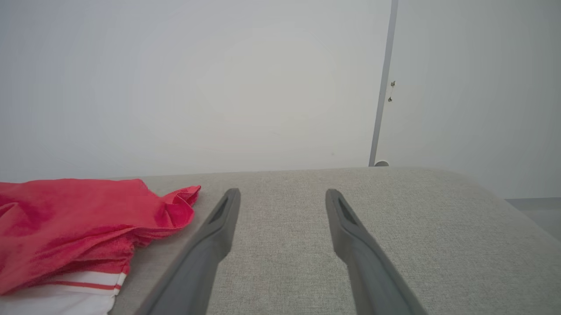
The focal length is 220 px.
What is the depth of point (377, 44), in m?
0.46
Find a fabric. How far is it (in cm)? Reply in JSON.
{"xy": [76, 222], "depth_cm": 19.3}
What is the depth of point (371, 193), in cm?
32.4
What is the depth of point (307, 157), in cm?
57.3
